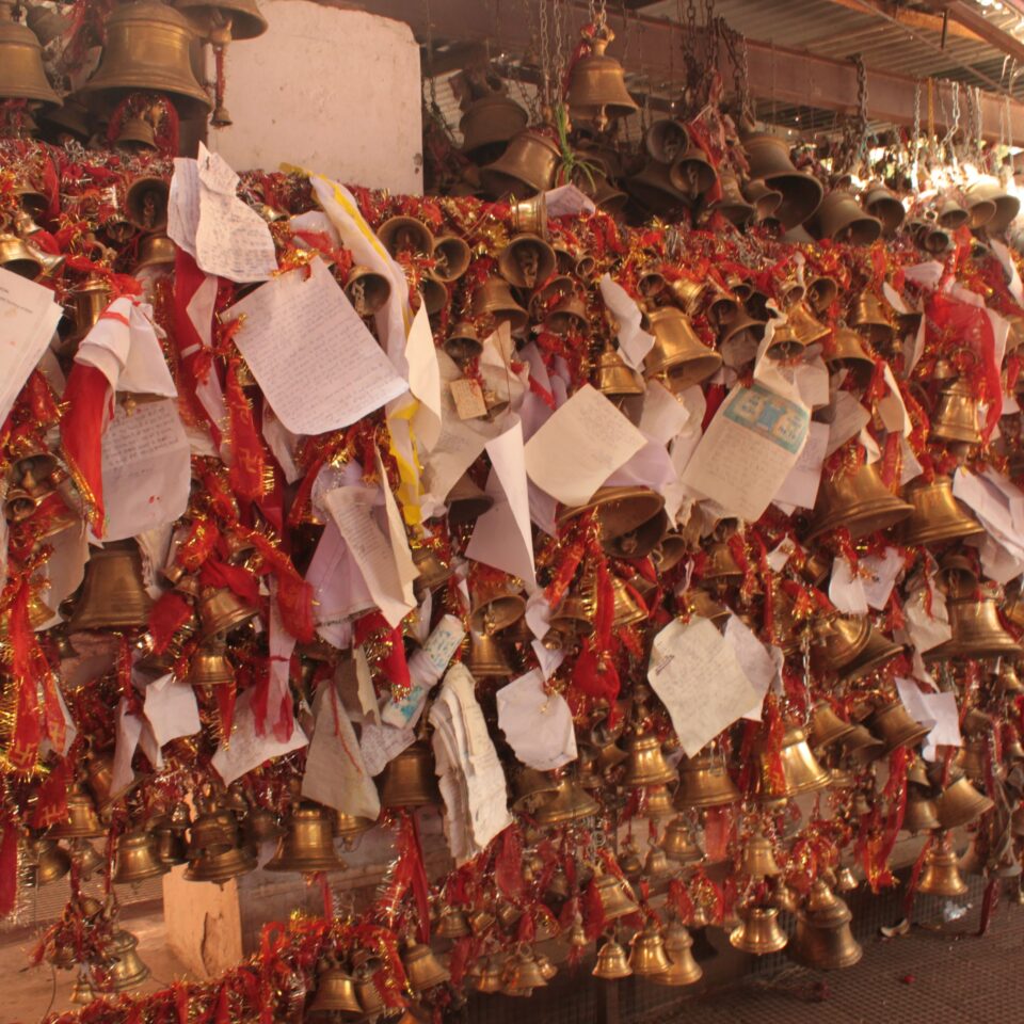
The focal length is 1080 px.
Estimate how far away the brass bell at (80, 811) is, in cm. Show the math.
Endpoints: (77, 783), (77, 840)
Actual size ≈ 10.7 cm
Size in the image = 840 - 783 = 57 px
Distance = focal length · actual size / size in the image = 1080 · 10.7 / 57 = 202.7 cm
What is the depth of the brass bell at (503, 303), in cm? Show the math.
Endpoints: (484, 281), (520, 331)
Actual size ≈ 13.8 cm
Size in the image = √((520 - 484)² + (331 - 281)²) = 62 px
Distance = focal length · actual size / size in the image = 1080 · 13.8 / 62 = 240.4 cm
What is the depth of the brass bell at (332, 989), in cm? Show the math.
Endpoints: (308, 1009), (362, 1009)
Actual size ≈ 12.1 cm
Size in the image = 362 - 308 = 54 px
Distance = focal length · actual size / size in the image = 1080 · 12.1 / 54 = 242.0 cm
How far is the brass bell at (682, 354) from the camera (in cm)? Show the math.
Endpoints: (676, 307), (676, 393)
Actual size ≈ 20.1 cm
Size in the image = 393 - 307 = 86 px
Distance = focal length · actual size / size in the image = 1080 · 20.1 / 86 = 252.4 cm
